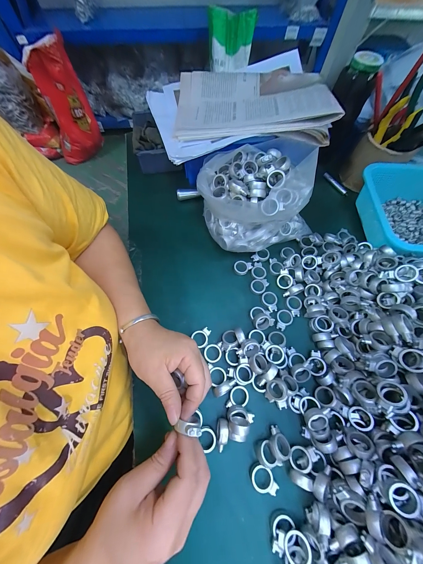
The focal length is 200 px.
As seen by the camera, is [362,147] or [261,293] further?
[362,147]

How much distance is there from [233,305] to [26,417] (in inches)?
10.30

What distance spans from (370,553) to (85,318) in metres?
0.34

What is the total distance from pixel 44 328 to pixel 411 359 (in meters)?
0.39

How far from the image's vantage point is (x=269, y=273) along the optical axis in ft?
1.16

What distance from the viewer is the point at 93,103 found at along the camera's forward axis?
1.90 metres

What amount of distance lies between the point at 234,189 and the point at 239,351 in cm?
23.4

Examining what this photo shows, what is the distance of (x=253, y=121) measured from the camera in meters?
0.33

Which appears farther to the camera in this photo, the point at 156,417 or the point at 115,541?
the point at 156,417

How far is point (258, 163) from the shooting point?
0.30 meters

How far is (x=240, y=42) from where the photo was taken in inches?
37.75

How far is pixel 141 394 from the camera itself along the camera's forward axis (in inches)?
10.88

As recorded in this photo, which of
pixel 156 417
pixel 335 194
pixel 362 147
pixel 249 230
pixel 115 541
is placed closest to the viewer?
pixel 115 541

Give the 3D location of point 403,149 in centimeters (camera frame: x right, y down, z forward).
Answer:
(34.1, -23.7, 35.5)

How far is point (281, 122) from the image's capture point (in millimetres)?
327

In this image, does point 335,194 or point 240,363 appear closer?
point 240,363

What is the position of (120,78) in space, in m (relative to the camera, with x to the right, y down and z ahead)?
(-0.879, -1.958, 1.913)

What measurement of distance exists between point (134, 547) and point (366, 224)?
51.6cm

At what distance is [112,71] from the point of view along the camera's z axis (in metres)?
1.88

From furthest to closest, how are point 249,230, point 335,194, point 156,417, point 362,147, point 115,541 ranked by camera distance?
point 335,194
point 362,147
point 249,230
point 156,417
point 115,541

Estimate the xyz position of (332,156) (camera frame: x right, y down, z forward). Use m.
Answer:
(0.274, -0.283, 0.450)

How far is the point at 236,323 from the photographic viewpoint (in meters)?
0.31

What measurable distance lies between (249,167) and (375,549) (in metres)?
0.46
